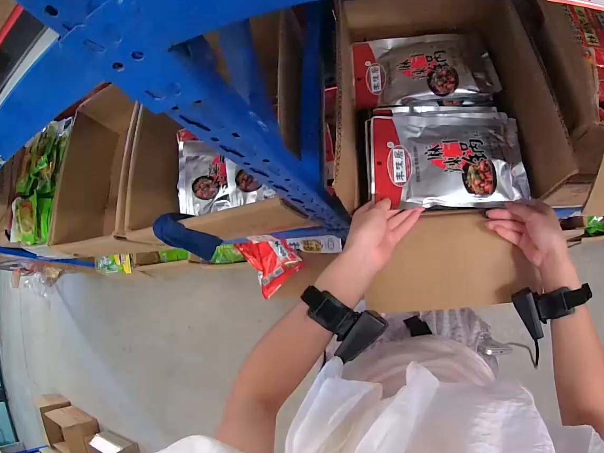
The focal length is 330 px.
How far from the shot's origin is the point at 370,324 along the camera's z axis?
35.1 centimetres

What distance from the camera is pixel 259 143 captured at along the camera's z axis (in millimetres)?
289

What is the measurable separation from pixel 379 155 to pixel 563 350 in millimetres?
382

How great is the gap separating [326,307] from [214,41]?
28.6cm

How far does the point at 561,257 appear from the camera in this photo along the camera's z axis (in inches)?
11.80

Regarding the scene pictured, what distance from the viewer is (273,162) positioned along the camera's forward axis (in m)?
0.336

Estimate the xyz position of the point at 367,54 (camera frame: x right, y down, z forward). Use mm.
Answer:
(111, -325, 543)

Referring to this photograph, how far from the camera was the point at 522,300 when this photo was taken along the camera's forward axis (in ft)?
1.127

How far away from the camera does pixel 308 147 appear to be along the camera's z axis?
496 millimetres

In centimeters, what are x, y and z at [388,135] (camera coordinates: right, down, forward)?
(13.4, -14.6, 48.7)

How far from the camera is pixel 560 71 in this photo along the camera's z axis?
0.951 ft

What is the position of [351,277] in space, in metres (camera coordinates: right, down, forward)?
(0.055, 0.058, 0.362)

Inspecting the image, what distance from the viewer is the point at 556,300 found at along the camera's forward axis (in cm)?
29.2

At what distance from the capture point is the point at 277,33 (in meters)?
0.534
